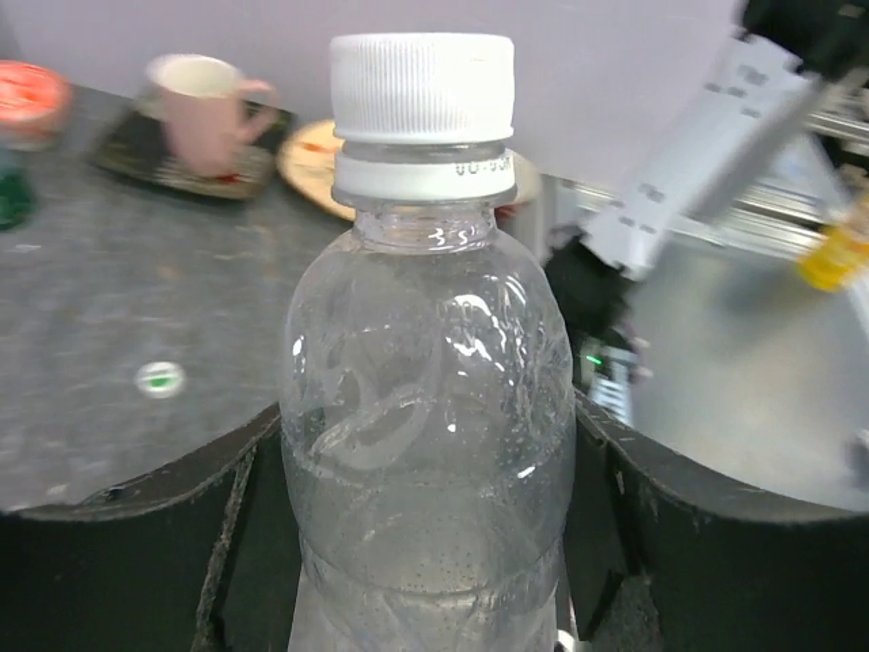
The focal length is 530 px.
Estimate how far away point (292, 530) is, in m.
0.113
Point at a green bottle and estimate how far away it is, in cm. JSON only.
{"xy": [16, 196], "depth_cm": 45.6}
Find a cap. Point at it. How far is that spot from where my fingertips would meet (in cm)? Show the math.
Where the fingertips would meet: at (436, 394), depth ≈ 14.9 cm
Cap: at (405, 88), depth ≈ 7.4 cm
Forward = object depth - fingertip depth = 7.4 - 14.9 = -7.5 cm
Right of the fingertips ≈ -0.4 cm
Down from the fingertips ≈ -5.2 cm
Straight-line distance = sqrt(forward^2 + right^2 + down^2) = sqrt((-7.5)^2 + (-0.4)^2 + (-5.2)^2) = 9.1 cm
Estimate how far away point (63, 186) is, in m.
0.581
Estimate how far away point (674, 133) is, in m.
0.418
